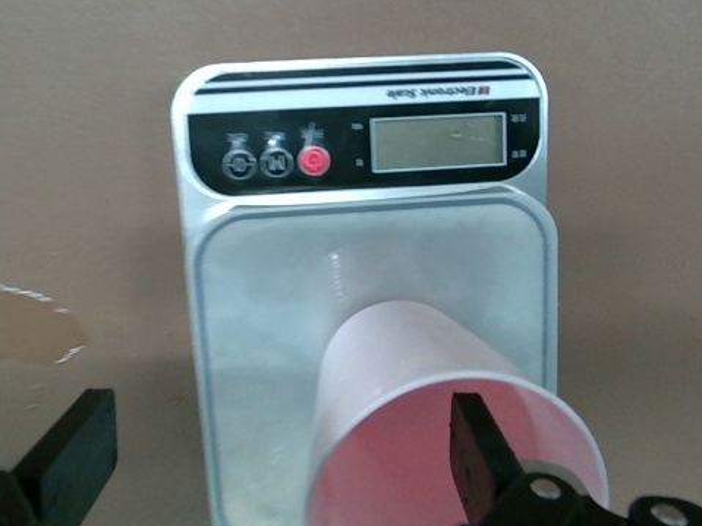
Lining the jaws up with the small silver kitchen scale seen at (361, 147) requires a translation of 0.026 metres to the right and 0.073 metres up.
Relative to the camera, the small silver kitchen scale seen at (361, 147) sits at a depth of 0.223 metres.
